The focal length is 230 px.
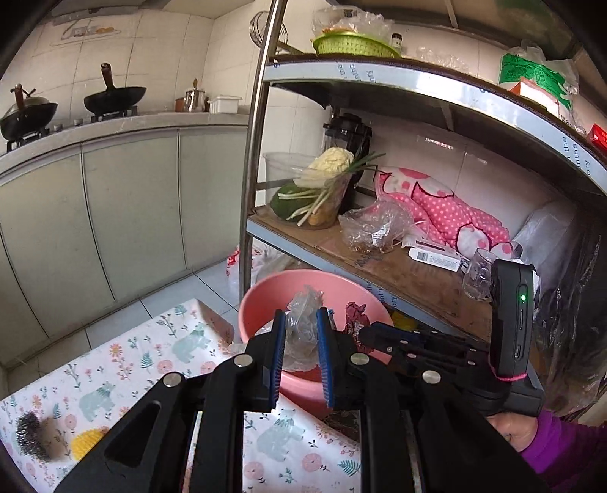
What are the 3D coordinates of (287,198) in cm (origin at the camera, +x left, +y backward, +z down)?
(3.2, -51.7, -13.5)

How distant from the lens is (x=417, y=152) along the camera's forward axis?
62.1cm

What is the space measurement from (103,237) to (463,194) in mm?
1241

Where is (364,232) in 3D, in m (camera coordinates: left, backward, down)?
(-0.124, -0.451, -0.050)

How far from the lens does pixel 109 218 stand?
0.631 meters

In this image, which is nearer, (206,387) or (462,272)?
(206,387)

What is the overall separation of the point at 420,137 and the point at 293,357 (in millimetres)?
744

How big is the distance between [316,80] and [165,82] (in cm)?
120.9

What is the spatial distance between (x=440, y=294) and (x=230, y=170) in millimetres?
992

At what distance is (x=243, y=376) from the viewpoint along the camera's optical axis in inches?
2.81

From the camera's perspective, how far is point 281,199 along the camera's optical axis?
52.1 cm

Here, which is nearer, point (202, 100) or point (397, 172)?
point (397, 172)

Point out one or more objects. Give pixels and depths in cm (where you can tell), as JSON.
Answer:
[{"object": "floral-cloth table", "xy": [125, 379], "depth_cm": 20.1}, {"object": "steel scourer", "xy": [32, 438]}, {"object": "red wrapper", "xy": [355, 315], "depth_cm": 22.6}, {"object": "metal shelf rack", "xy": [254, 151], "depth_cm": 51.5}, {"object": "crumpled clear plastic bag", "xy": [302, 326]}, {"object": "pink bucket", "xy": [266, 300], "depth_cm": 36.9}]

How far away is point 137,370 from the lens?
0.719ft

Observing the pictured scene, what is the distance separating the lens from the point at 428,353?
146 mm

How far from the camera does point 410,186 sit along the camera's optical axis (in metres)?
0.608

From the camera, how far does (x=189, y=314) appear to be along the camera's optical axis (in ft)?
1.028

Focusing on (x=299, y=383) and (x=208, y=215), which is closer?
(x=299, y=383)
